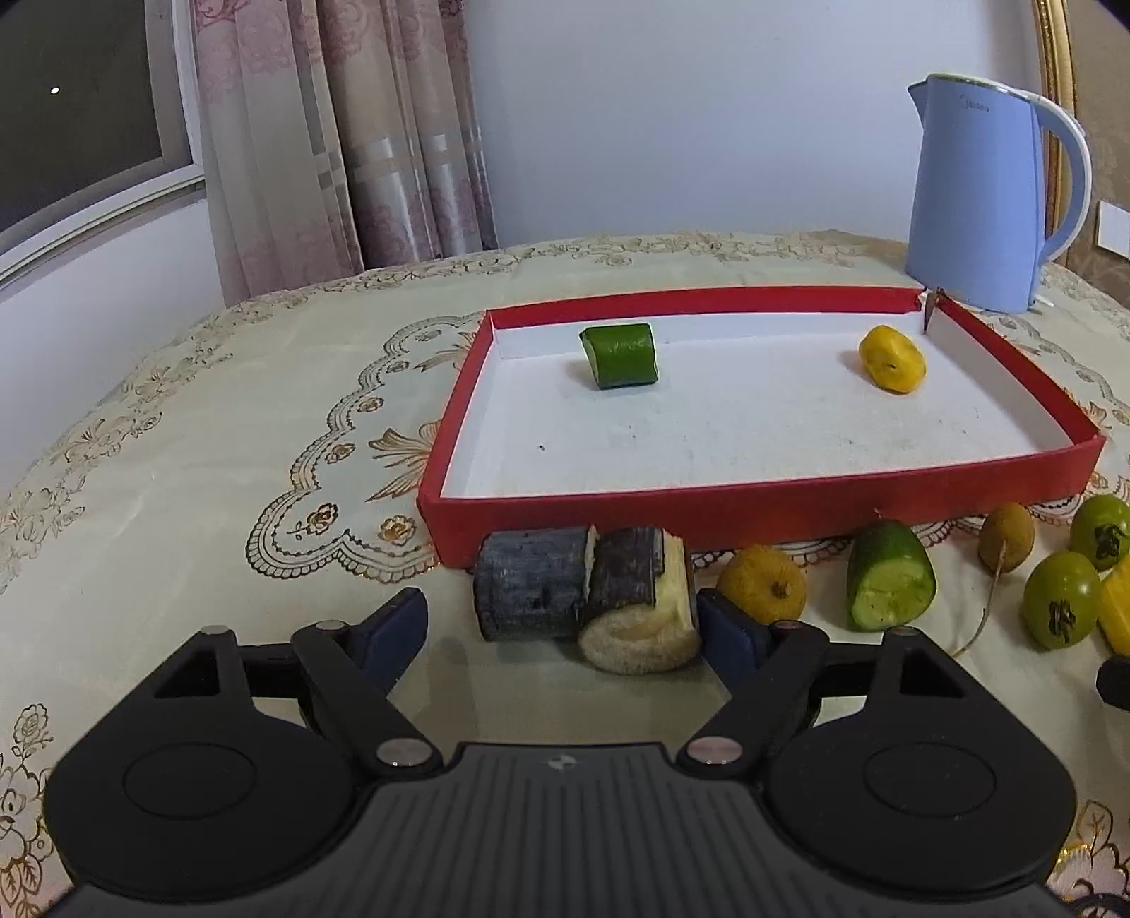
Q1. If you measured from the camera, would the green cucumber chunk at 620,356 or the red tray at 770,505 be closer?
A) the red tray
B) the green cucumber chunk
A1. A

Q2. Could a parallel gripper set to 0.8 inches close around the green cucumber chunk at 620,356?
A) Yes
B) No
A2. B

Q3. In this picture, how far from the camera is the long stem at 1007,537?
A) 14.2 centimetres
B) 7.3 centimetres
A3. A

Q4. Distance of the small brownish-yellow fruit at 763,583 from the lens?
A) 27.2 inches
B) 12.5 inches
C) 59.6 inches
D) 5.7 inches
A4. D

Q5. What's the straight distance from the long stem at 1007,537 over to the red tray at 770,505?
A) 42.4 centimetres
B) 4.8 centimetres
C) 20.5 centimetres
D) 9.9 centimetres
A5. D

